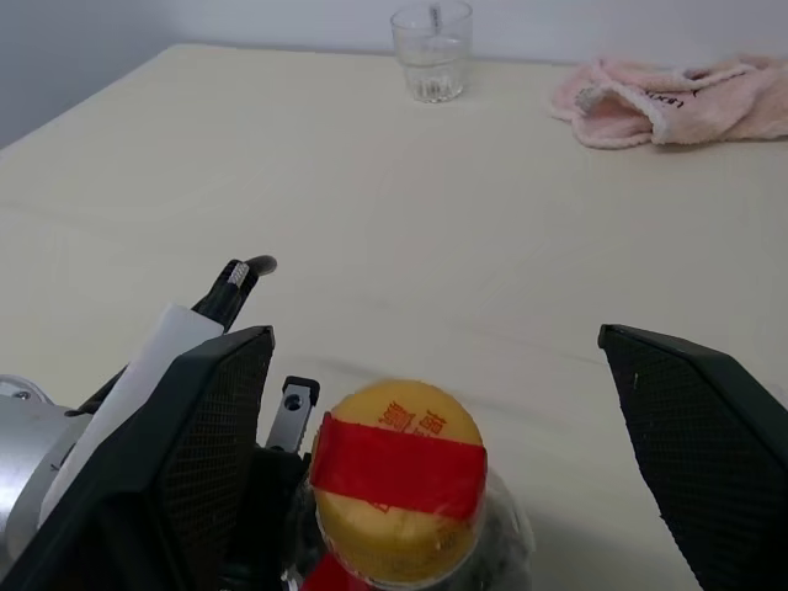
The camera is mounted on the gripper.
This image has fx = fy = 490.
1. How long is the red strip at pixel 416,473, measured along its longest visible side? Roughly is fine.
~0.03 m
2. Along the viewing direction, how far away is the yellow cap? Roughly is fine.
~0.08 m
